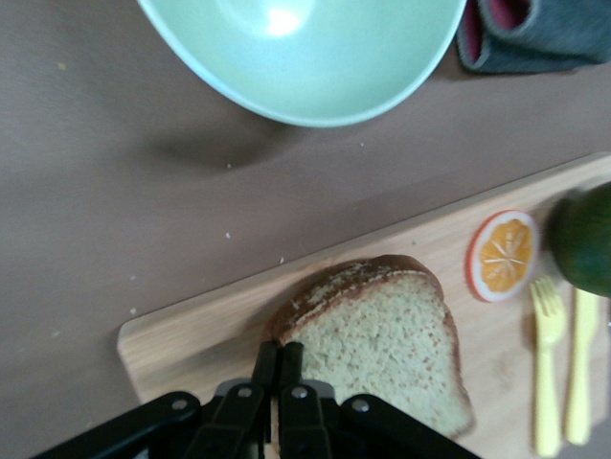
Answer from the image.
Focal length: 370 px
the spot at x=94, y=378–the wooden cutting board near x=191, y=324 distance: 5 cm
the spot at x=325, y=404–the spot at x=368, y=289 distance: 6 cm
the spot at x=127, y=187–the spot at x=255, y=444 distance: 11 cm
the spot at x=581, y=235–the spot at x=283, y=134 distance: 18 cm
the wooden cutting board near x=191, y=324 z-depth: 17 cm
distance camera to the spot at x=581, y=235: 21 cm
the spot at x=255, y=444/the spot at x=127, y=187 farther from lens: the spot at x=127, y=187
